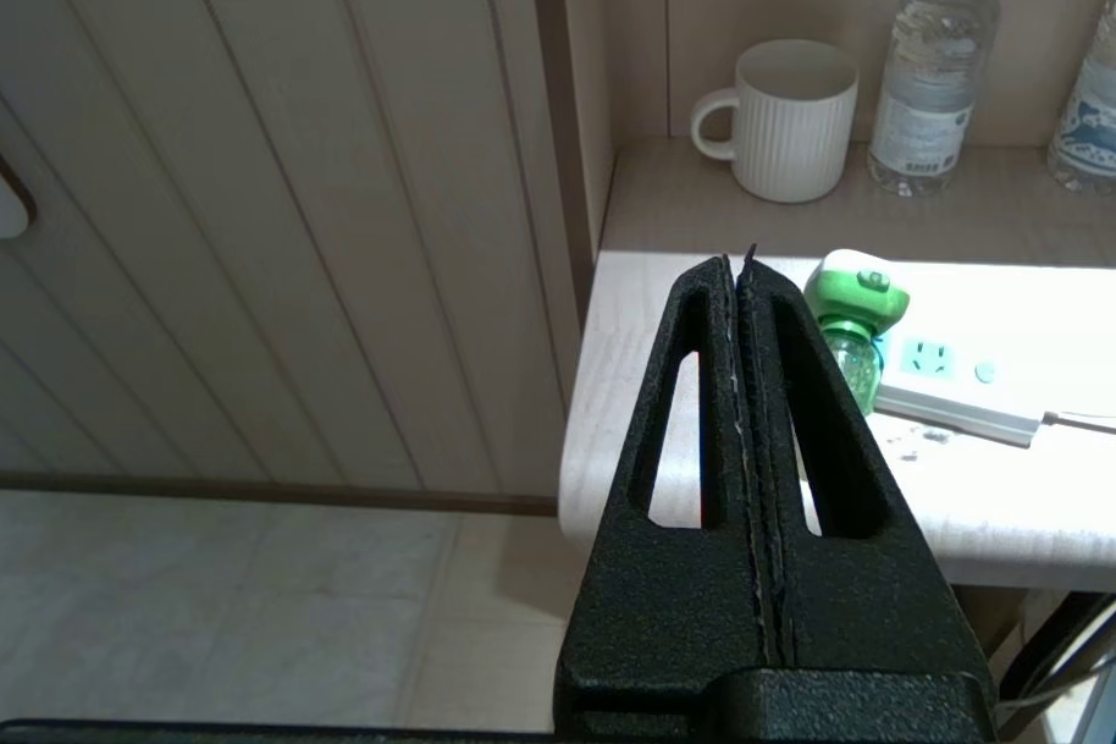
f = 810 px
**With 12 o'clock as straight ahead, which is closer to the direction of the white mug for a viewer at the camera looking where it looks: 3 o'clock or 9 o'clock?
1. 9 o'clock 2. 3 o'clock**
2. 3 o'clock

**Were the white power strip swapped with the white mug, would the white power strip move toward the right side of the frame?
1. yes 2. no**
2. no

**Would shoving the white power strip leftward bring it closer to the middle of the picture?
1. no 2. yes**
2. yes

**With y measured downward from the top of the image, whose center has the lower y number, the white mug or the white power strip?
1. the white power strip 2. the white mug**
2. the white mug

